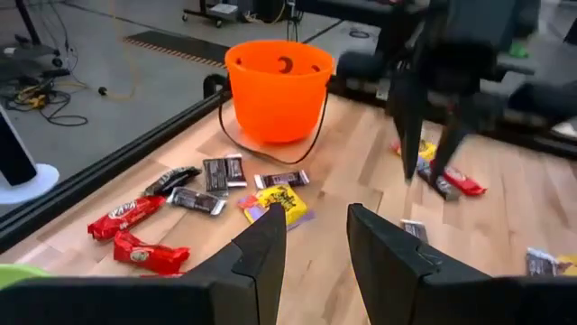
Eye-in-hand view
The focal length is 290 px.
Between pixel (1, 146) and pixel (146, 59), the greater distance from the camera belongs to pixel (146, 59).
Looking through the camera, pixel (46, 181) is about 1.52 m away.
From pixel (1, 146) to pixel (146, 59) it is 1.94 m.
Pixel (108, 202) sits 0.38 m from the camera.
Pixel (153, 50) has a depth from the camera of 3.17 m.
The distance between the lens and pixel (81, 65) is 2.72 m.
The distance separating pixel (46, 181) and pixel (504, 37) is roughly 1.96 m.
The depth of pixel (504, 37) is 0.19 m.
